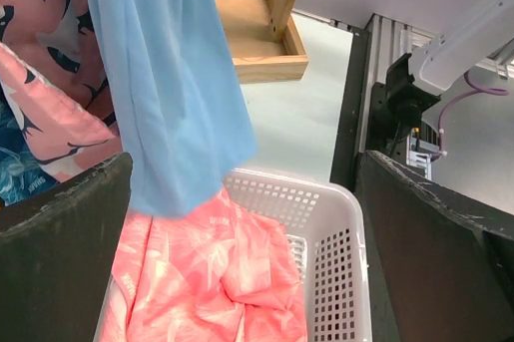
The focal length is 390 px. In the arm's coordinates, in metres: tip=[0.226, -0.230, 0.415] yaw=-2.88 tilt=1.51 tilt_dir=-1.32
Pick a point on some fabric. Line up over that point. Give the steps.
Fabric: at (209, 280)
Going straight down, the gripper lands at: (200, 313)
Gap right in the image ≈ 0.005 m
Gap up in the image ≈ 0.027 m
Image right, in the arm's axes = (cos(yaw), sin(yaw)) = (cos(-2.88), sin(-2.88)) = (-0.966, -0.259)
Image up, in the arm's axes = (-sin(yaw), cos(yaw)) = (0.259, -0.966)
Move = gap right × image right + gap up × image up = 0.005 × (-0.966, -0.259) + 0.027 × (0.259, -0.966) = (0.002, -0.027) m
New position = tip + move = (0.226, -0.230) + (0.002, -0.027) = (0.228, -0.257) m
Distance to move = √(0.002² + (-0.027)²) = 0.027 m
Lined up already (within 0.02 m)? 0.027 ≥ 0.02, so no
